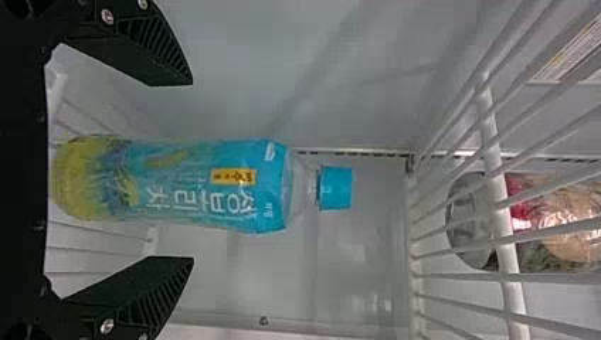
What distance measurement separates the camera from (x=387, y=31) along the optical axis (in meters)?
0.175

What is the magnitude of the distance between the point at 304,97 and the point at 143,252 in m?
0.244

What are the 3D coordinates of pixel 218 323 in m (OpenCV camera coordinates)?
(-0.093, 0.167, 0.329)

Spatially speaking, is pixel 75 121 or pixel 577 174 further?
pixel 75 121

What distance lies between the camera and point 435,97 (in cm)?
23.7

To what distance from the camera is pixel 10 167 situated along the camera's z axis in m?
0.067

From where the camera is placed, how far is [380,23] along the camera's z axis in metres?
0.169

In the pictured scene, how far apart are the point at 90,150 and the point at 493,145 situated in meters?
0.247

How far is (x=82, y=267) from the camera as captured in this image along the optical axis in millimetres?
250

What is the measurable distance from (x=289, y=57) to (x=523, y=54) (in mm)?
142

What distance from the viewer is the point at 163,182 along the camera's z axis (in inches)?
7.70

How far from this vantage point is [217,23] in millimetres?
175

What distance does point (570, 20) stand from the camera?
0.522 ft

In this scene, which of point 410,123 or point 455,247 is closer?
point 455,247

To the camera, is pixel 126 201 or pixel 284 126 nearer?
pixel 126 201

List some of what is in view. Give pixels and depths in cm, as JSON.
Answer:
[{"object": "blue-capped bottle", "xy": [206, 186], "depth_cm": 19.2}]

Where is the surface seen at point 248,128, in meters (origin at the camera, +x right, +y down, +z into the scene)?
(-0.056, -0.040, 0.305)

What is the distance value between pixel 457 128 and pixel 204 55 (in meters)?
0.222
